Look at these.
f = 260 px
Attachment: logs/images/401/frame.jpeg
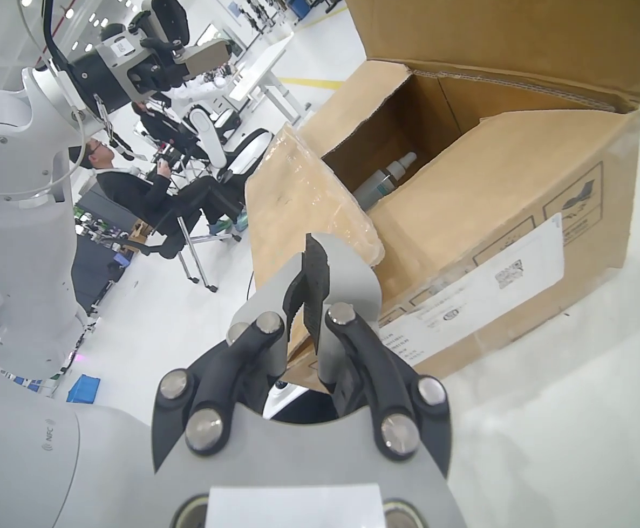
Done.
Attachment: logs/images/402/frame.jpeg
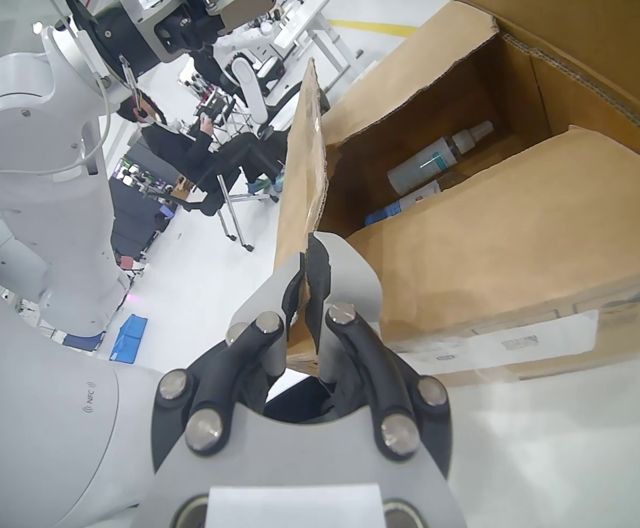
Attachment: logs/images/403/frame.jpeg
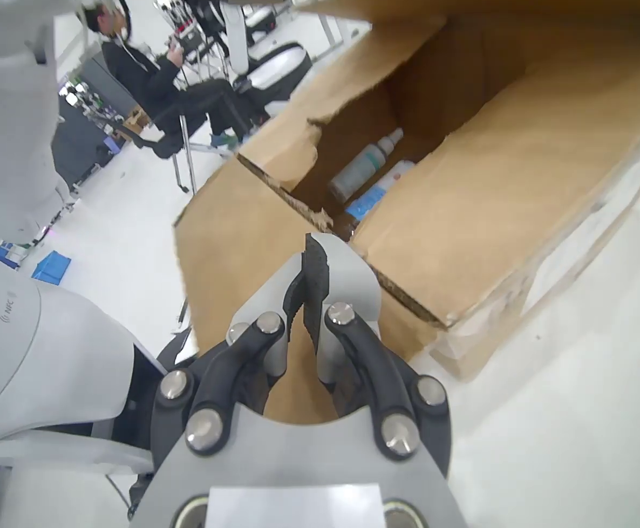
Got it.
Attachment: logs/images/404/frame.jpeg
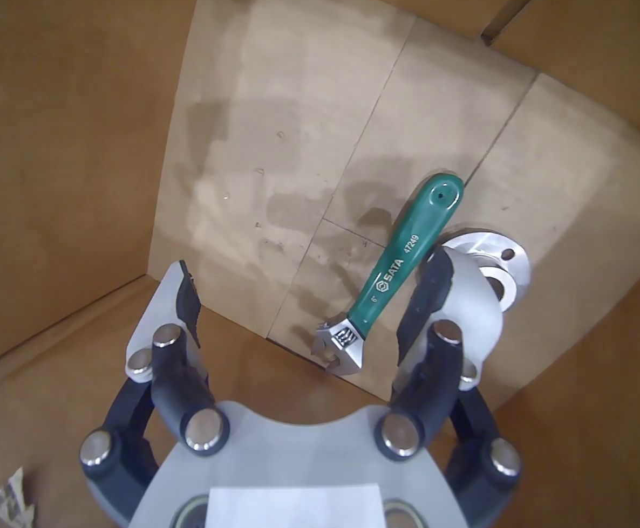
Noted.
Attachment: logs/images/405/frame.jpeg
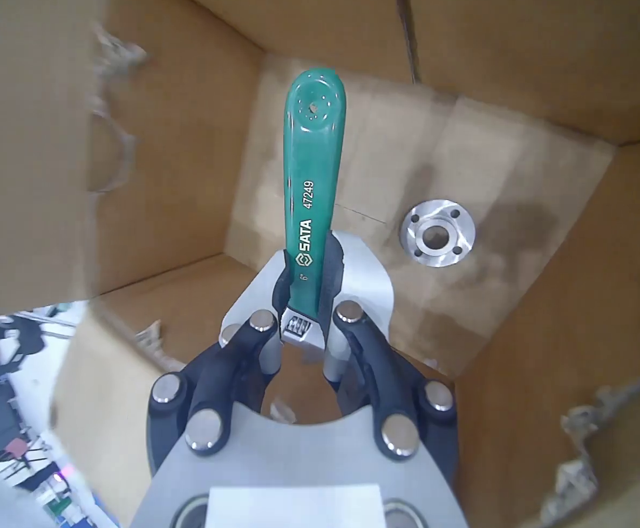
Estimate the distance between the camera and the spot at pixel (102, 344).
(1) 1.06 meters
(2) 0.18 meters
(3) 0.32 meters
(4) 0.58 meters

(2)

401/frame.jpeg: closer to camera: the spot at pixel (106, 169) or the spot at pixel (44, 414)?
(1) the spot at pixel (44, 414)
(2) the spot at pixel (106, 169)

(1)

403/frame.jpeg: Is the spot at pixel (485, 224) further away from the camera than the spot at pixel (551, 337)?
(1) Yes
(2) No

(2)

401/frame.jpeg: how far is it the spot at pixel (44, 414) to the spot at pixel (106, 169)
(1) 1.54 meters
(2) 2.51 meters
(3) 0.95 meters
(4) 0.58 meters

(1)

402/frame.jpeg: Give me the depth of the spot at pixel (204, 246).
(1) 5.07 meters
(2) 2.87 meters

(2)

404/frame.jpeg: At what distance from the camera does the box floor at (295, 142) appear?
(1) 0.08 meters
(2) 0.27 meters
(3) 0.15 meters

(3)

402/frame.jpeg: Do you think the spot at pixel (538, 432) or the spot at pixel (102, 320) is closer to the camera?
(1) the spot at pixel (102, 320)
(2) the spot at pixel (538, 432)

(2)

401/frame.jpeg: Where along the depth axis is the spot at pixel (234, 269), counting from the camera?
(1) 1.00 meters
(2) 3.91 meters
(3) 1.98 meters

(3)

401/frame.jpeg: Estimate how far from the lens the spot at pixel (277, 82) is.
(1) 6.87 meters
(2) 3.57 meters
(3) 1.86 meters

(3)

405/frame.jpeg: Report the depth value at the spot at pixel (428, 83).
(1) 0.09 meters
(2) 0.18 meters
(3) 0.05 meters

(2)

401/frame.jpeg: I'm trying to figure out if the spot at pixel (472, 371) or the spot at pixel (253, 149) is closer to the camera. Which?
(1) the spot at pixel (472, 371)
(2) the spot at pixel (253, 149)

(1)

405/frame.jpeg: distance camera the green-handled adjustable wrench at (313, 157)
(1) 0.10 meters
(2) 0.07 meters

(1)

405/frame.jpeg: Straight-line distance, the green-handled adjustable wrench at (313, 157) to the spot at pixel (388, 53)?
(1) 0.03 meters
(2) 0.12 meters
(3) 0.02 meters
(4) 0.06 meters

(2)

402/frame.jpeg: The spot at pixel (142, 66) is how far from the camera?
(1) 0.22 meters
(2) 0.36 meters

(1)

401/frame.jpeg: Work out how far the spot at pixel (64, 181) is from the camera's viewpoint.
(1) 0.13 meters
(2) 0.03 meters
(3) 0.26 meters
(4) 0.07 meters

(3)

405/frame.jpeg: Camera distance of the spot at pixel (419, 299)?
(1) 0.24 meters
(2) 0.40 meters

(1)

